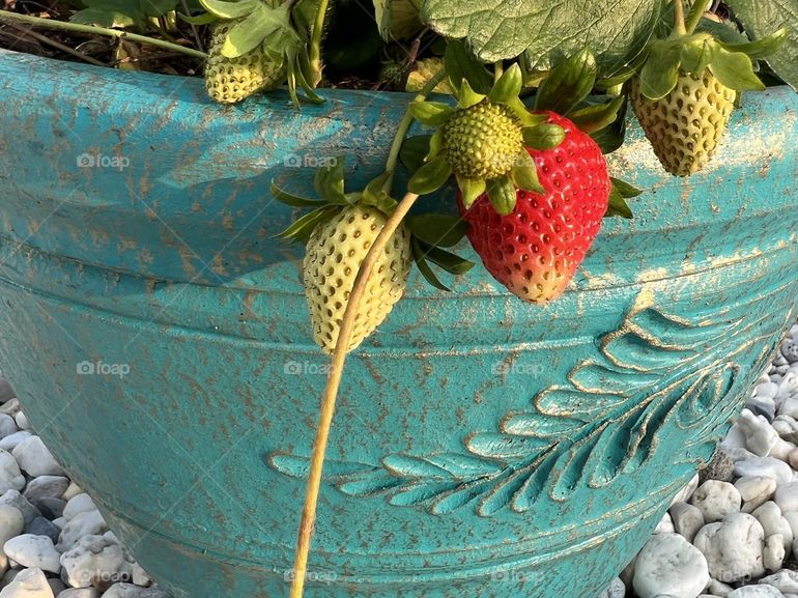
<question>camera to the red ripe strawberry located at (545,219) distance pls
Use inches.</question>
<answer>About 12.5 in from the camera.</answer>
<question>camera to the large white rock located at (733,547) distance pls
Use inches.</question>
<answer>About 22.2 in from the camera.</answer>
<question>camera to the green strawberry located at (344,267) distance pls
Use inches.</question>
<answer>About 12.6 in from the camera.</answer>
<question>camera to the surface at (548,341) distance pls
Use inches.</question>
<answer>About 14.7 in from the camera.</answer>
<question>camera to the strawberry calyx located at (379,200) distance pls
Use inches.</question>
<answer>About 12.8 in from the camera.</answer>
<question>camera to the surface at (601,313) distance pls
Use inches.</question>
<answer>About 14.7 in from the camera.</answer>
